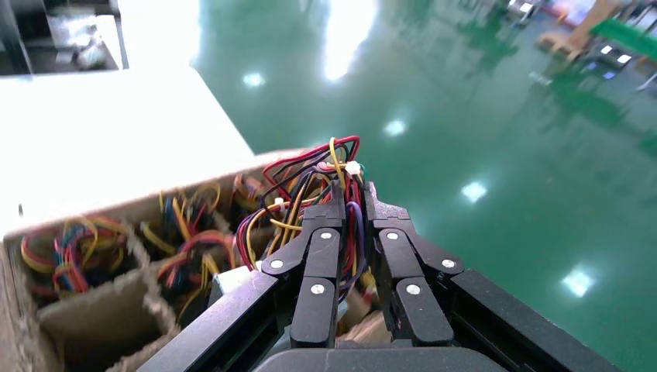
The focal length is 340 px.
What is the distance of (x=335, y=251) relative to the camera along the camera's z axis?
10.5cm

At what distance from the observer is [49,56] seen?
4.367 ft

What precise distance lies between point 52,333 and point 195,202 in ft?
0.60

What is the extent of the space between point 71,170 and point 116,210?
17.39 inches

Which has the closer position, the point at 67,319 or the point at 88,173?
the point at 67,319

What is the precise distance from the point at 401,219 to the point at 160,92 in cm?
99.5

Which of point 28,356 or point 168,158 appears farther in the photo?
point 168,158

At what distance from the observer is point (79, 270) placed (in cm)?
31.9

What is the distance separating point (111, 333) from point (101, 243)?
105 millimetres

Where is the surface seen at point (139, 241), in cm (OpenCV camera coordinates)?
(-21.2, 5.7, 37.2)

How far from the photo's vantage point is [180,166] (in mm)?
777

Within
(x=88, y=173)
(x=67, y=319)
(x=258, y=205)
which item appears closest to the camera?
(x=67, y=319)

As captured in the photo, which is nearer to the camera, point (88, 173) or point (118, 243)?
point (118, 243)

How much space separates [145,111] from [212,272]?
2.330ft

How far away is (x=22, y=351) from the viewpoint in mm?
264

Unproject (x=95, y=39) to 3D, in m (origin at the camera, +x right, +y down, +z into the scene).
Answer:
(-1.005, -0.641, 1.431)

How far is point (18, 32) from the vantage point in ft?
4.28

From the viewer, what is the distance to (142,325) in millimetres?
393

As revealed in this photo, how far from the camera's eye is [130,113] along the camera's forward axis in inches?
33.47

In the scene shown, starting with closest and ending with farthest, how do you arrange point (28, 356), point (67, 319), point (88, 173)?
point (28, 356) → point (67, 319) → point (88, 173)

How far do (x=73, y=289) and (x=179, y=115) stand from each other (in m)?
0.66

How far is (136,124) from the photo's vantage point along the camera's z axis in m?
0.83

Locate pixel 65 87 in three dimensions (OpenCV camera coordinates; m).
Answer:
(-0.676, -0.261, 0.852)
